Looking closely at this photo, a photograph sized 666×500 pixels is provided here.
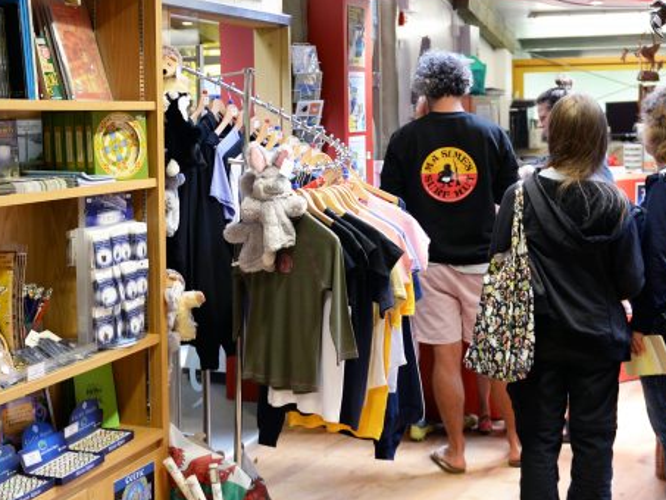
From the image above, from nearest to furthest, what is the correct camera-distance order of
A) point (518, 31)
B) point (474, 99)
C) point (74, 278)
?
point (74, 278) → point (474, 99) → point (518, 31)

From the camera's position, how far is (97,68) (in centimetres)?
344

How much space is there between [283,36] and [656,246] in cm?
256

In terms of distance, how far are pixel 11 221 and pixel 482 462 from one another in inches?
97.0

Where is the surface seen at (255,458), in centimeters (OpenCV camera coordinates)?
(-35, 92, 514)

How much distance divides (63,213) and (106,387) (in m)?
0.56

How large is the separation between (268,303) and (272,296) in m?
0.03

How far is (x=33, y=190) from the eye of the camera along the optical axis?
300cm

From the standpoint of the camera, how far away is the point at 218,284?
4.00 meters

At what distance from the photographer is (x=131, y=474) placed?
3.42 meters

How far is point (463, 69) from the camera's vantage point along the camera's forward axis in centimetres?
495

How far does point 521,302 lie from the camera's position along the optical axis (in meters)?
3.56

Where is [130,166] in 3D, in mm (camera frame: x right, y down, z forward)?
(-606, -248, 3432)

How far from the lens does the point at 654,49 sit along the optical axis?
21.0 ft

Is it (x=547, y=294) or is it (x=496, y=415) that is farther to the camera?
(x=496, y=415)

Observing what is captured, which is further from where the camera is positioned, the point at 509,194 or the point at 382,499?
the point at 382,499

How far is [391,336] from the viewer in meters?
4.00

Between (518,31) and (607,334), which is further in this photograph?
(518,31)

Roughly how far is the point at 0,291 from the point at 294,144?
154 centimetres

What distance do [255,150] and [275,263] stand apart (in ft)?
1.25

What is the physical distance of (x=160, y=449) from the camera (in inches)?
142

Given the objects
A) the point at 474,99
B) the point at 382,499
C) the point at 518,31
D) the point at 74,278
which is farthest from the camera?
the point at 518,31

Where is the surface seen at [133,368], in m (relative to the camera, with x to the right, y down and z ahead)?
(-0.63, 0.37, 3.61)
